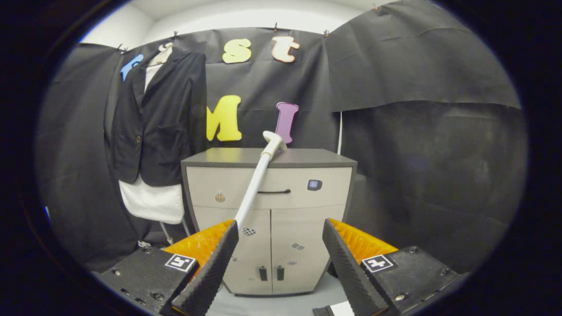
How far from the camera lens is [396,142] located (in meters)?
0.624

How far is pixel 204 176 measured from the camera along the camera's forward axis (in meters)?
0.442

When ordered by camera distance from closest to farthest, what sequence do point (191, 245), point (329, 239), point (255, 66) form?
point (191, 245) → point (329, 239) → point (255, 66)

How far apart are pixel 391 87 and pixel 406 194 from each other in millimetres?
559

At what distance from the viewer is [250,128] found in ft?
3.324

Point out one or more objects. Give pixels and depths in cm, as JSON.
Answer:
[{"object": "grey two-door cabinet", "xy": [269, 216], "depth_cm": 50.3}, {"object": "white garment steamer wand", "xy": [257, 180], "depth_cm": 41.1}, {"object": "white shirt", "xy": [154, 201], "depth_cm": 47.7}]

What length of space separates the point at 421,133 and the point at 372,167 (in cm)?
35.2

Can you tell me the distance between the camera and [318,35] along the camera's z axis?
92.0cm

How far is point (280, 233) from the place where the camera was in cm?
52.3

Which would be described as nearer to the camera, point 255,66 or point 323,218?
point 323,218

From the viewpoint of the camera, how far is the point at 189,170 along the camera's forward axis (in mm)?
433

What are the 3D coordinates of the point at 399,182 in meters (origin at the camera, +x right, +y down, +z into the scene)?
(0.544, 0.131, 0.615)

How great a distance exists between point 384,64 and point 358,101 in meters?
0.290

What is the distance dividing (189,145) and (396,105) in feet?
2.899

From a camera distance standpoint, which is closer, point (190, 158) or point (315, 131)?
point (190, 158)

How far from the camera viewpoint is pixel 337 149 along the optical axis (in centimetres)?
106.5

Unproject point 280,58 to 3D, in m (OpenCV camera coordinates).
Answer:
(-0.006, -0.770, 0.933)

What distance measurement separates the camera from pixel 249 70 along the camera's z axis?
938 mm
